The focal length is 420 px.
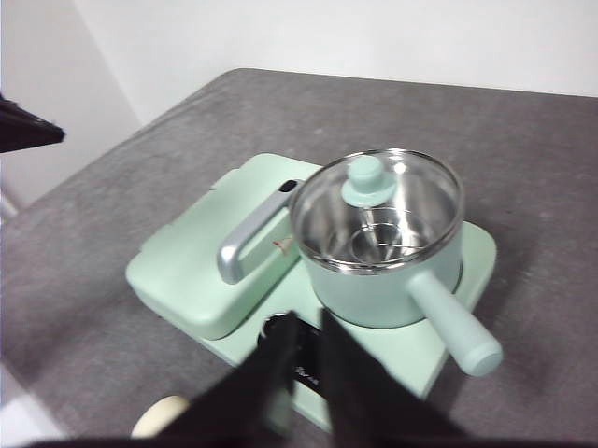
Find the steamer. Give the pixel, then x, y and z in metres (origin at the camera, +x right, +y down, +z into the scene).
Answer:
[377,253], at (0.067, 0.029, 0.392)

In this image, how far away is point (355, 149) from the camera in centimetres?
69.7

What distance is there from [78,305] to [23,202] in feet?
3.17

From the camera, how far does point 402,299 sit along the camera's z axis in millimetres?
354

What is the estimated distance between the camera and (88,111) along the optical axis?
141.2 centimetres

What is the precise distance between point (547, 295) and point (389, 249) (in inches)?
7.04

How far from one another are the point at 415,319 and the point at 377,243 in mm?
77

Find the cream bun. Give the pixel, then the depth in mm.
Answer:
[161, 415], 395 mm

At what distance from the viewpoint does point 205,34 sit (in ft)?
3.51

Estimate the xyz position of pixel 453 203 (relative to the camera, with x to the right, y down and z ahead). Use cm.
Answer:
(12.8, -1.7, 36.7)

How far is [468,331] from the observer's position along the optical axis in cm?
29.6

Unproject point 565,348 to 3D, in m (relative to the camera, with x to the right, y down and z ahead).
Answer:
(0.239, 0.116, 0.389)

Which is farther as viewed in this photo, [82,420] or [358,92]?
[358,92]

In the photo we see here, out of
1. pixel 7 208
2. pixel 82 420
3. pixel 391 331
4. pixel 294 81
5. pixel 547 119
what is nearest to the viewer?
pixel 391 331

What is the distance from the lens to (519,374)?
1.258 feet

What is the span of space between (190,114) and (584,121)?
748 mm

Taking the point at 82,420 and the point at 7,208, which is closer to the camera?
the point at 82,420

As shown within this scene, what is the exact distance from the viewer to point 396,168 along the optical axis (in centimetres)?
40.9

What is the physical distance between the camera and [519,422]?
0.36 m
